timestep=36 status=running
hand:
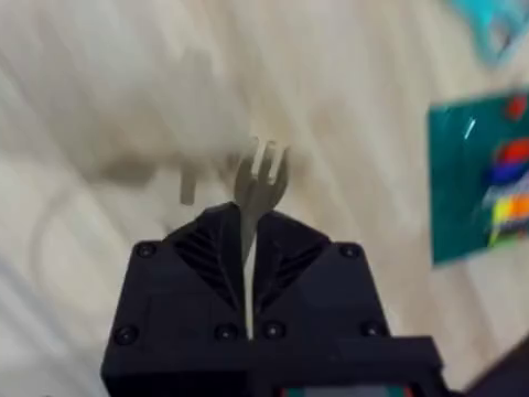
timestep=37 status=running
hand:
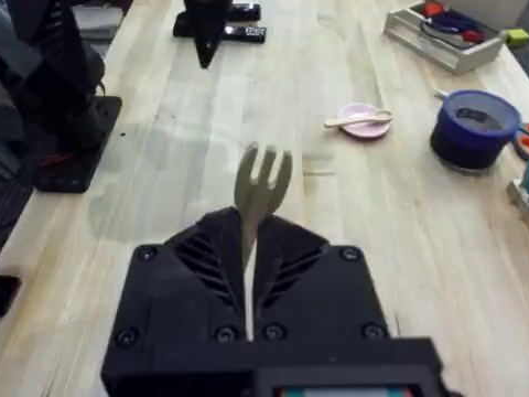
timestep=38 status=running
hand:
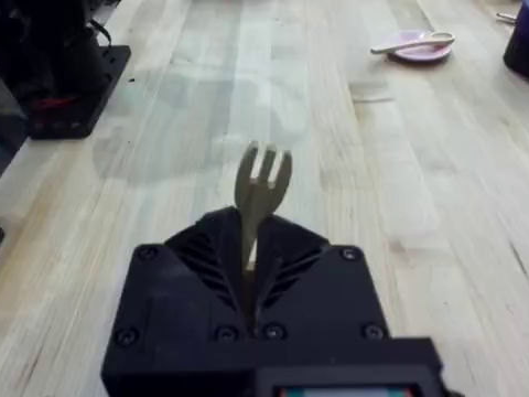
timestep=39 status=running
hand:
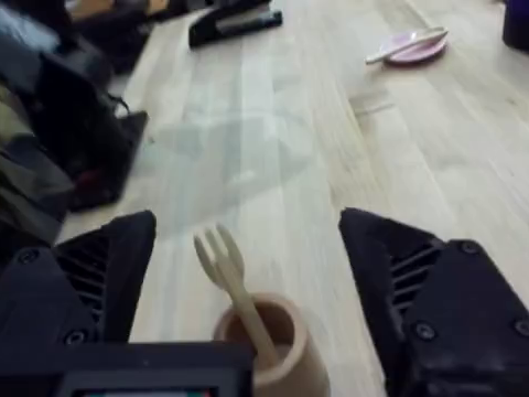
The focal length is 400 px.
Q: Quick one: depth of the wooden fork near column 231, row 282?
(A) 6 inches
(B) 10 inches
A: (B) 10 inches
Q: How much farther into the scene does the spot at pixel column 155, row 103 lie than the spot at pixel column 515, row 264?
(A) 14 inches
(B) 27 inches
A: (A) 14 inches
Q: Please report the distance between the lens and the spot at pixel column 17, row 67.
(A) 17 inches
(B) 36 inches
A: (A) 17 inches
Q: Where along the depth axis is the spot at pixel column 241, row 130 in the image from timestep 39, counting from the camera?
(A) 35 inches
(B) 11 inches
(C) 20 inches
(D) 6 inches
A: (C) 20 inches
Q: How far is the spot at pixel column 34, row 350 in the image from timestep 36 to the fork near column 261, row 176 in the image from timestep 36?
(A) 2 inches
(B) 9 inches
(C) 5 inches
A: (B) 9 inches
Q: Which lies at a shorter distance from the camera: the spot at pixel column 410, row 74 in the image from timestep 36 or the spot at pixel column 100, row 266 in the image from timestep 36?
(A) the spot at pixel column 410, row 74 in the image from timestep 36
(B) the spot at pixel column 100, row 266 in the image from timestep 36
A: (B) the spot at pixel column 100, row 266 in the image from timestep 36
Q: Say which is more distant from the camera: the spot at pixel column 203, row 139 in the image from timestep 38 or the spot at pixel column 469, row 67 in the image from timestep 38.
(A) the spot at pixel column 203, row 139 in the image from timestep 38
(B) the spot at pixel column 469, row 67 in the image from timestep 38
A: (B) the spot at pixel column 469, row 67 in the image from timestep 38
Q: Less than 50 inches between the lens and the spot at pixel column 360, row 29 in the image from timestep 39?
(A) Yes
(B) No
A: (A) Yes
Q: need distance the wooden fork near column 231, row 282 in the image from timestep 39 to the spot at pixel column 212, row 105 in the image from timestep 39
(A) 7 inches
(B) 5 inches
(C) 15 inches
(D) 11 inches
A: (C) 15 inches
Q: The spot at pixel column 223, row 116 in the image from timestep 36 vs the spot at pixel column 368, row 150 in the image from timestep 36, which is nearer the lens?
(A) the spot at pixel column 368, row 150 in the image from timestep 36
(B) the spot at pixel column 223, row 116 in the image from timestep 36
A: (B) the spot at pixel column 223, row 116 in the image from timestep 36
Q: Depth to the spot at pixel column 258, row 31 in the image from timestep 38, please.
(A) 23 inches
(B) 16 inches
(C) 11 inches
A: (A) 23 inches
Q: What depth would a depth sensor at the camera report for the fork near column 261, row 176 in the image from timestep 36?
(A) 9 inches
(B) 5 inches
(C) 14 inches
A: (C) 14 inches
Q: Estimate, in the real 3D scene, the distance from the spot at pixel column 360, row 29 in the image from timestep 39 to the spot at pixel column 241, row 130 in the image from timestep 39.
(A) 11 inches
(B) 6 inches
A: (A) 11 inches
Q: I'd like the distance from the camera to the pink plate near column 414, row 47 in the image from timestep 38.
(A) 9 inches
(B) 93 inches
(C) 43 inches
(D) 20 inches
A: (D) 20 inches
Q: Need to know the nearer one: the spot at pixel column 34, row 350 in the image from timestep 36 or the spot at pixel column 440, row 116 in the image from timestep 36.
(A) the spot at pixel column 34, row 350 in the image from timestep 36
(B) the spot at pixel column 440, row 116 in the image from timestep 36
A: (A) the spot at pixel column 34, row 350 in the image from timestep 36
